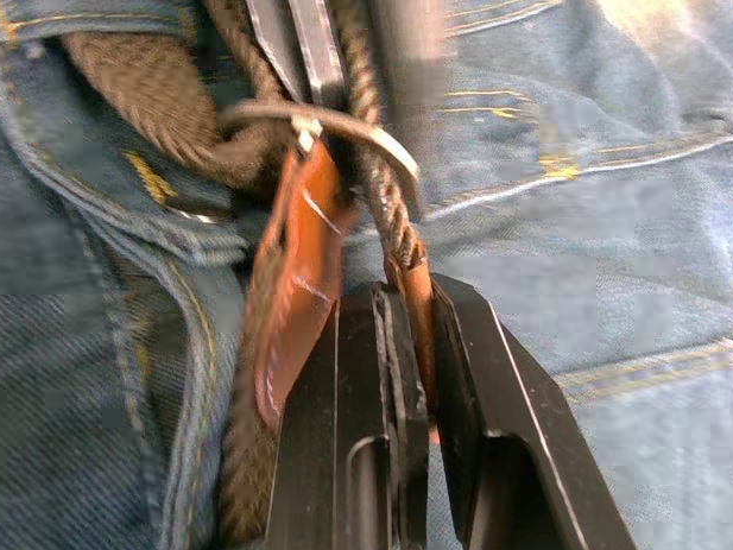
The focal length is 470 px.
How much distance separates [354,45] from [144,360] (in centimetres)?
7.6

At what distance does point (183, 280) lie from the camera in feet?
0.314

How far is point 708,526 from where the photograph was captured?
17.0 centimetres

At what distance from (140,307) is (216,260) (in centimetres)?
1.9

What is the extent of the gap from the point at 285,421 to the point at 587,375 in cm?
13.9

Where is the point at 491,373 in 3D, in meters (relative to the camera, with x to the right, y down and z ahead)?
(0.018, 0.014, 0.065)

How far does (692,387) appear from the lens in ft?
0.615

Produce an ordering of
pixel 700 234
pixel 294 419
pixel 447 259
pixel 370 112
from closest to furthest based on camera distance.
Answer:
1. pixel 294 419
2. pixel 370 112
3. pixel 447 259
4. pixel 700 234

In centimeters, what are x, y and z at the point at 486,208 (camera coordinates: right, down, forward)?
(4.2, -2.3, 16.4)

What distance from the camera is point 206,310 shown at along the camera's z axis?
93 millimetres

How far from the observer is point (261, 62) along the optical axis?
0.093 meters

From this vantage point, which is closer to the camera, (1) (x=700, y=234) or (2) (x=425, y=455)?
(2) (x=425, y=455)

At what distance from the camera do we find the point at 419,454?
64 millimetres

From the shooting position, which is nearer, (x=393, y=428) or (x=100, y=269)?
(x=393, y=428)

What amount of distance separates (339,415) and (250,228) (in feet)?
0.183

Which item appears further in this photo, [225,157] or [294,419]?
[225,157]

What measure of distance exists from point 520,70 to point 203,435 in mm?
194

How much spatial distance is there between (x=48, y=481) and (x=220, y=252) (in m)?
0.054

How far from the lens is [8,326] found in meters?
0.093

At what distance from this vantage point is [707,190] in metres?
0.224

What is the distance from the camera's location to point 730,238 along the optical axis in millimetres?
223

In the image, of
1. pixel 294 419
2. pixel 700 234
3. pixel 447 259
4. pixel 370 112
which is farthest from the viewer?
pixel 700 234

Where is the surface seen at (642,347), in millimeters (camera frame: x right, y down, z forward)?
(109, 29, 182)
